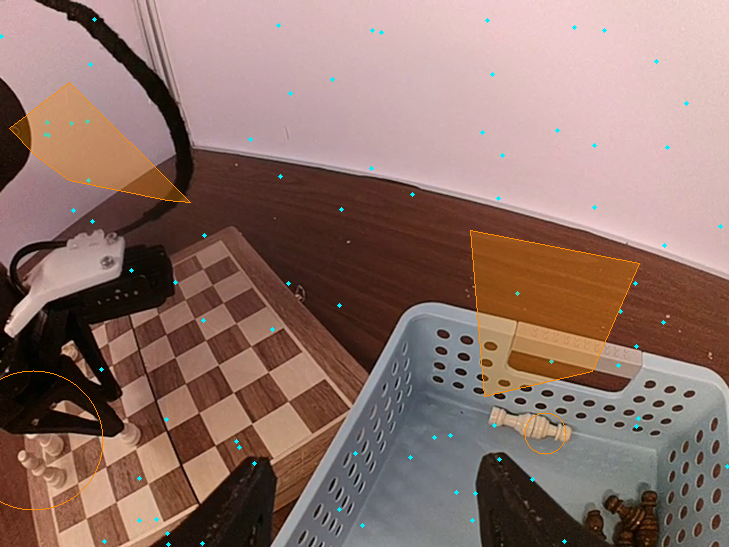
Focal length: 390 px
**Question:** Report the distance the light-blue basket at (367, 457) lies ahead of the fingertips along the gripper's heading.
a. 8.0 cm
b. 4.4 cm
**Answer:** a. 8.0 cm

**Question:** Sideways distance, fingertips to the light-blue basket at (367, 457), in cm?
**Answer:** 0.3 cm to the left

